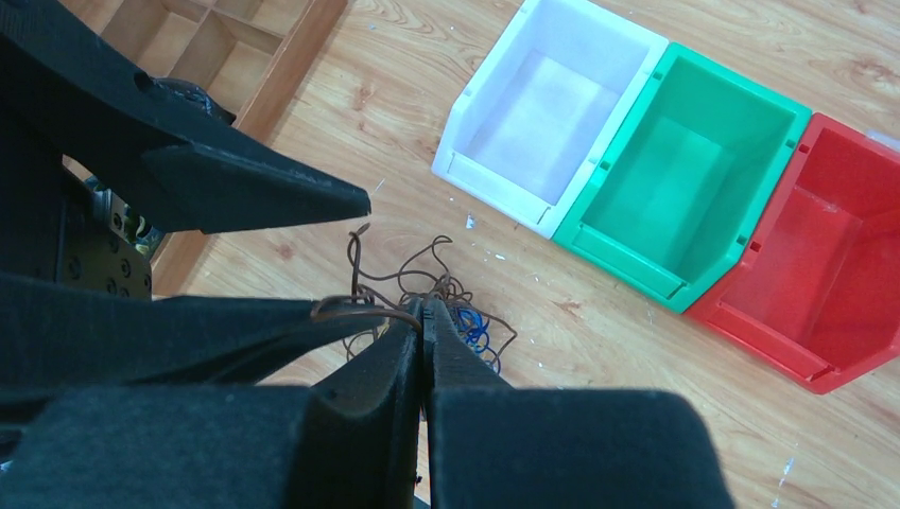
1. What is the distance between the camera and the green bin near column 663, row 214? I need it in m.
About 0.415 m from the camera.
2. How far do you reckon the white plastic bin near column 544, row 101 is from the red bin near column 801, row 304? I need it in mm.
Looks like 292 mm.
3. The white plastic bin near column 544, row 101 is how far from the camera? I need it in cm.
That's 44.2 cm.
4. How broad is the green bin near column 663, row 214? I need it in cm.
About 12.0 cm.
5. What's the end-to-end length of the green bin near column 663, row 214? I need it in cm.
Somewhere around 18.5 cm.
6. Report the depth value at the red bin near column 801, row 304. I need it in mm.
Its depth is about 393 mm.
